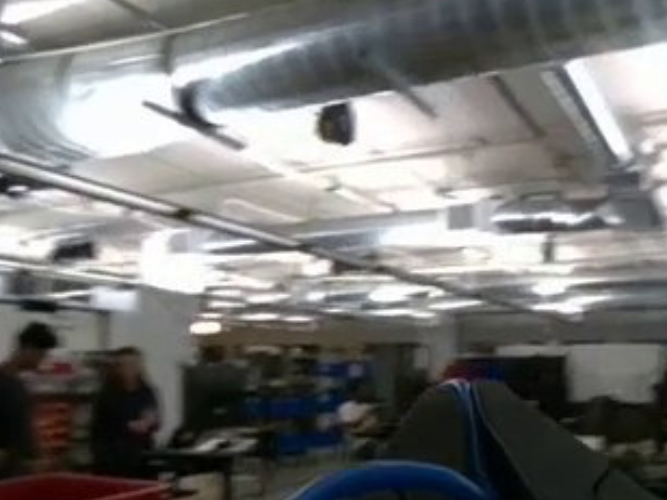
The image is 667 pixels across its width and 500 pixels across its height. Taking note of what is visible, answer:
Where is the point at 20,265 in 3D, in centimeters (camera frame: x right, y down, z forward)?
(-248.4, 13.2, 587.7)

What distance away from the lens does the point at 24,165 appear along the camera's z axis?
4.387 m

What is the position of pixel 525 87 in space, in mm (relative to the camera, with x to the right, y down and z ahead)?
(1050, -885, 3801)

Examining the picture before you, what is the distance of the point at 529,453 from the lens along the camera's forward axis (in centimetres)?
7.6

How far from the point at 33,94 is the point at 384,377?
11.068 ft

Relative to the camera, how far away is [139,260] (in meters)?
6.066

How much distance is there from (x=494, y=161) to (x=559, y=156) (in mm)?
441

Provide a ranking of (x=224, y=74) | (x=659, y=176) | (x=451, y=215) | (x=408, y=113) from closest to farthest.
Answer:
(x=224, y=74)
(x=408, y=113)
(x=659, y=176)
(x=451, y=215)

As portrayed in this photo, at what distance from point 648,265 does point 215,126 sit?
3.656 m

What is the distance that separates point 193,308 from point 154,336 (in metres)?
0.391

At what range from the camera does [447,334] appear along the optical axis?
5.908m

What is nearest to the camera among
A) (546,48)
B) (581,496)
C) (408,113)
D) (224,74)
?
(581,496)

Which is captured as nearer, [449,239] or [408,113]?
[408,113]

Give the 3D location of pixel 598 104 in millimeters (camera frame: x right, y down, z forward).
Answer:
(1477, -807, 3821)

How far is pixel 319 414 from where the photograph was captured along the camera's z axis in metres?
5.721

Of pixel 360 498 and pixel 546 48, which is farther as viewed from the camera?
pixel 546 48

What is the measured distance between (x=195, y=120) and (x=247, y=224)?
206.6cm

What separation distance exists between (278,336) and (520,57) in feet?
12.370

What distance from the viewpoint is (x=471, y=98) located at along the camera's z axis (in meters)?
3.983

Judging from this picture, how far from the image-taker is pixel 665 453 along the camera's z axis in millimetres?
3274

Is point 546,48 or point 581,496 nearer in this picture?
point 581,496

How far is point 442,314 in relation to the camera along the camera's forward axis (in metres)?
5.990

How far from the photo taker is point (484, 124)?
430.1 centimetres
